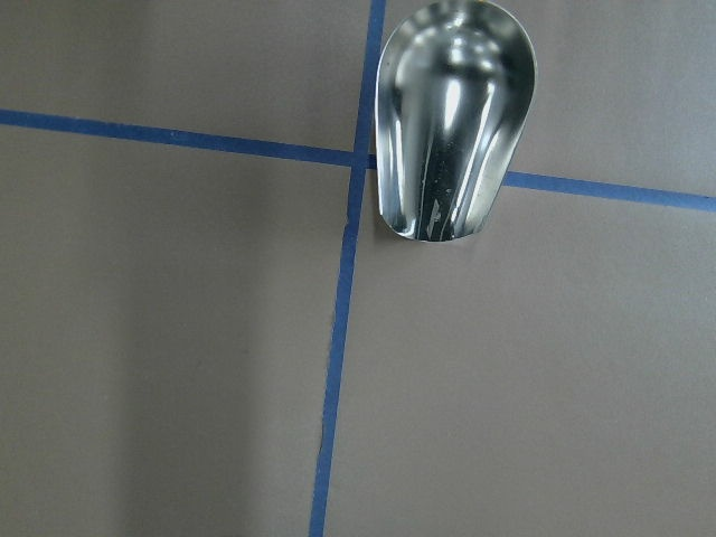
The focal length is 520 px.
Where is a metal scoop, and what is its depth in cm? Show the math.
Location: (459, 67)
Edges: (376, 120), (524, 120)
Span in pixels = 524 - 376 = 148 px
Actual span ≈ 9.3 cm
Depth = focal length · actual span / span in pixels = 520 · 9.3 / 148 = 32.7 cm
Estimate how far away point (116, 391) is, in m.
0.352
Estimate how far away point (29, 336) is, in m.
0.347
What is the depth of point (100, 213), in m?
0.346
